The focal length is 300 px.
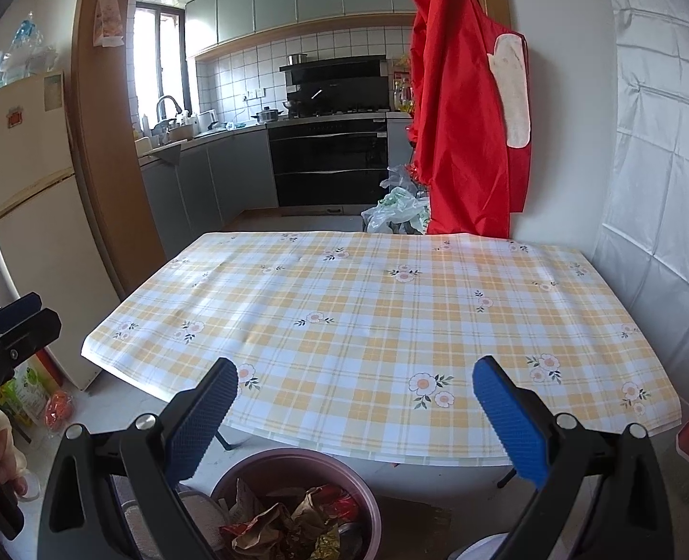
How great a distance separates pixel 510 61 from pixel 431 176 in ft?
1.20

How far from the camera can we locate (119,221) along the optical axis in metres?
1.07

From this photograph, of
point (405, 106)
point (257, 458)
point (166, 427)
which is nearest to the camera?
point (166, 427)

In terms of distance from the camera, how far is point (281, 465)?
0.42 meters

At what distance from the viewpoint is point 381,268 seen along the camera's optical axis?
653 mm

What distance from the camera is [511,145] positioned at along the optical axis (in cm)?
55.5

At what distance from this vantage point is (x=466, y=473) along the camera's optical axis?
0.65 metres

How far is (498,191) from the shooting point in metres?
0.63

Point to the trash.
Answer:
(298, 531)

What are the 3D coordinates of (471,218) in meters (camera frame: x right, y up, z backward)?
(0.337, 0.164, -0.724)

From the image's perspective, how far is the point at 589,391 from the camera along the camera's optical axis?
30.6 cm

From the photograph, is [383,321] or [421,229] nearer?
[383,321]

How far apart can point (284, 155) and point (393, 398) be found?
2150mm

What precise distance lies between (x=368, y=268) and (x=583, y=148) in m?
0.67

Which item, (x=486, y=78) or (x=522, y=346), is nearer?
(x=522, y=346)

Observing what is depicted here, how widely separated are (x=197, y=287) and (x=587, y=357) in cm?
82.6

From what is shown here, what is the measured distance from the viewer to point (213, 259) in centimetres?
76.5

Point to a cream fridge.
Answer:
(35, 220)

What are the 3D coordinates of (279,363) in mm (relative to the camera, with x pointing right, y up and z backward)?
(-101, -130, -440)
